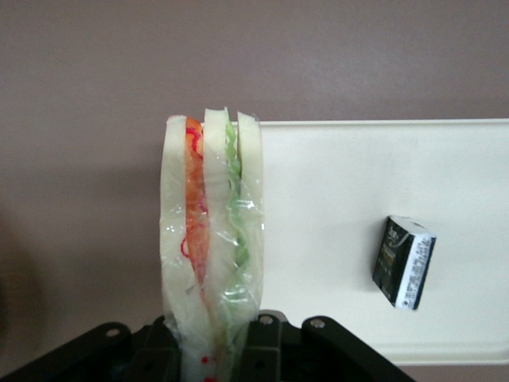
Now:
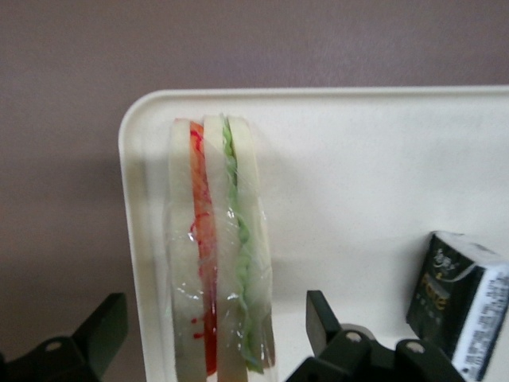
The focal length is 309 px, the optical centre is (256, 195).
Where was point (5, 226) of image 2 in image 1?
[87, 217]
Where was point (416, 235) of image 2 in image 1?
[377, 218]
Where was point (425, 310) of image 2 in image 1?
[383, 268]
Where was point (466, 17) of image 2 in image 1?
[404, 74]
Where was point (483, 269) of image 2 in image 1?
[413, 236]
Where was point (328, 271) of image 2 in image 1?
[318, 245]
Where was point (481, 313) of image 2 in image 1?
[413, 264]
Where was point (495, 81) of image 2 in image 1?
[425, 115]
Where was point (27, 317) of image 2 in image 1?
[99, 284]
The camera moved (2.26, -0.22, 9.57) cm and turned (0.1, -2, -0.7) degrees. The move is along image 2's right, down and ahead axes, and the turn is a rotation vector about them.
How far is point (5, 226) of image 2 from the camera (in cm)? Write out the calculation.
Same point in image 1: (87, 217)
Lens distortion: small
Corrected for the turn = (87, 217) rotated by (-0.1, 2, 0.7) degrees = (100, 215)
Parallax in x = 100 - 5 = 95 px
Pixels from centre = 100 - 256 = -156 px
Depth = (focal length * move right - pixels from centre * move ahead) / parallax = (309 * 2.26 - (-156) * 9.57) / 95 = (698.34 - (-1492.92)) / 95 = 2191.26 / 95 = 23.1 cm
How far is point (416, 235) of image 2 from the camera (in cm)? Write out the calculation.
Same point in image 1: (377, 218)
Lens distortion: small
Corrected for the turn = (377, 218) rotated by (-0.1, 2, 0.7) degrees = (389, 220)
Parallax in x = 389 - 416 = -27 px
Pixels from centre = 389 - 256 = 133 px
Depth = (focal length * move right - pixels from centre * move ahead) / parallax = (309 * 2.26 - 133 * 9.57) / (-27) = (698.34 - 1272.81) / (-27) = -574.47 / (-27) = 21.3 cm
